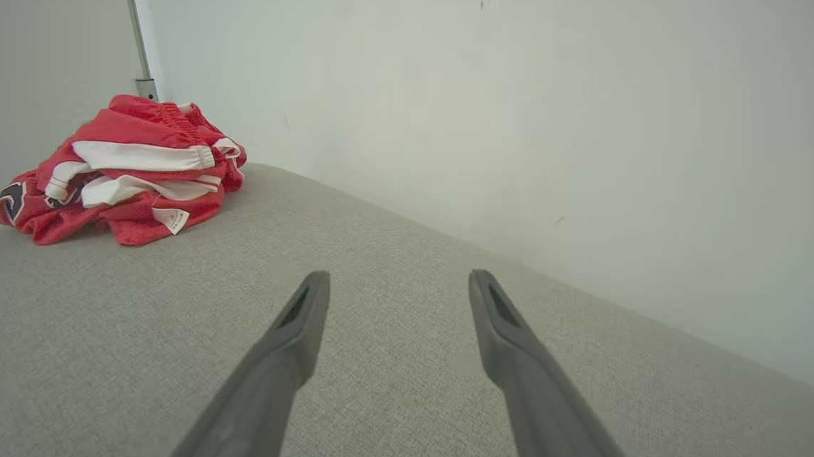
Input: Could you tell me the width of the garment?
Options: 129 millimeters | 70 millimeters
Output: 129 millimeters
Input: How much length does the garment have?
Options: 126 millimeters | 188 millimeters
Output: 188 millimeters
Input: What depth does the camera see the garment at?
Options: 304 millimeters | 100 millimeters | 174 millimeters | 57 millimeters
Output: 304 millimeters
